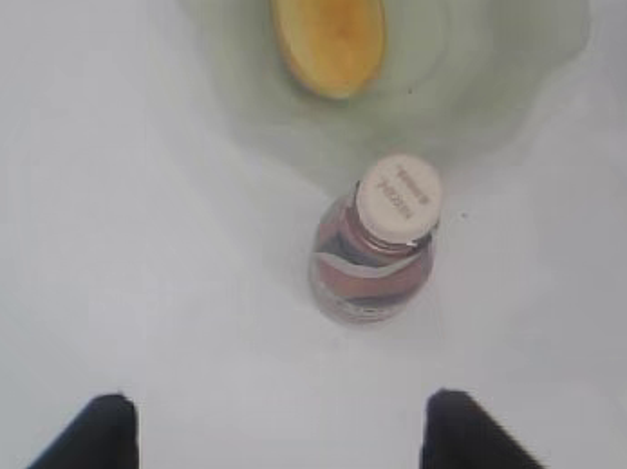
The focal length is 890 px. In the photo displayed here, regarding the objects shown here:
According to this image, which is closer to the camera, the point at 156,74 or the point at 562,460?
the point at 562,460

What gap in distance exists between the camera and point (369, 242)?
0.35 m

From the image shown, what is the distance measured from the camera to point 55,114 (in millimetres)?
506

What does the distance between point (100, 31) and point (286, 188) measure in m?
0.15

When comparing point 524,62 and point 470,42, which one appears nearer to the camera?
point 524,62

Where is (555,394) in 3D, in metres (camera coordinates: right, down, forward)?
(0.128, 0.084, 0.481)

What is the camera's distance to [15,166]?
49.8 centimetres

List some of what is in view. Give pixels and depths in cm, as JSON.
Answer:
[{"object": "coffee", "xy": [374, 244], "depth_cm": 35.0}]

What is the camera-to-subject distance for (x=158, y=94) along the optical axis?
511mm

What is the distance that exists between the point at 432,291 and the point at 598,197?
0.11 m

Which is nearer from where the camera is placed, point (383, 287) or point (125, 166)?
point (383, 287)

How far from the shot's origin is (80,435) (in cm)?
10.3

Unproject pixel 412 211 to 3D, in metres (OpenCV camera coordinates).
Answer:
(0.036, -0.008, 0.329)

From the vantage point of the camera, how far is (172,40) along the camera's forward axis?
1.706ft

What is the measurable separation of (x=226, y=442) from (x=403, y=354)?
0.10m

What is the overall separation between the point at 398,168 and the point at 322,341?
173 mm

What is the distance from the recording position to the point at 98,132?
0.50m

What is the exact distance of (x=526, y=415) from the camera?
478mm
